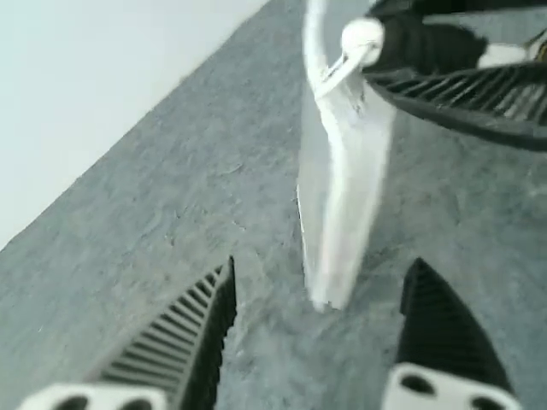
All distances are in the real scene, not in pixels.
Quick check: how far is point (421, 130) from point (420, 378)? Somewhere around 27.7 cm.
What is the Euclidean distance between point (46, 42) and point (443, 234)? approx 40.1 cm
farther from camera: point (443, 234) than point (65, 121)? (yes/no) no
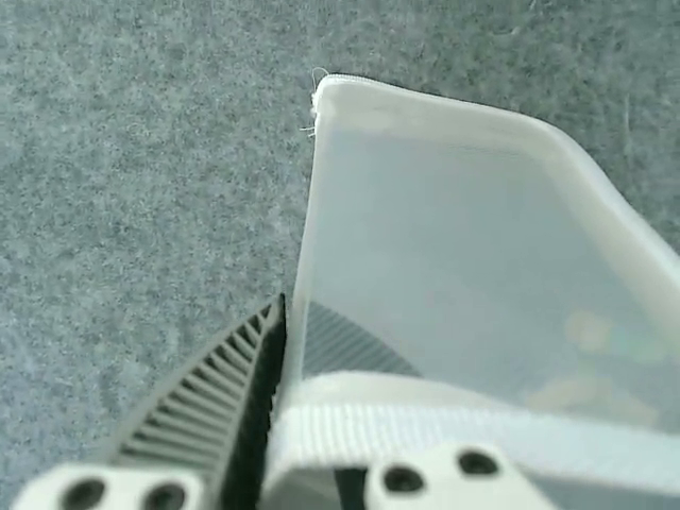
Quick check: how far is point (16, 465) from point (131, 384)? Somewhere around 7.8 cm.
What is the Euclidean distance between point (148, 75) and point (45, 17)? approx 6.0 cm
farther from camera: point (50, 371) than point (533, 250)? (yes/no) yes
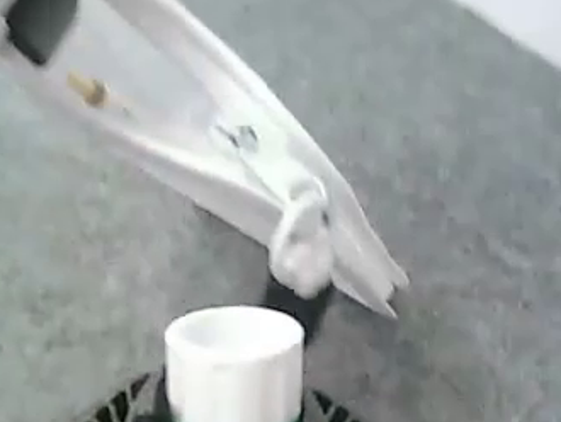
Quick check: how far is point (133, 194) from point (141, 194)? Somewhere around 0.5 cm.
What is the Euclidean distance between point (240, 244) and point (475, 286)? approx 13.8 cm
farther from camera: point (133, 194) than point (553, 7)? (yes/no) no
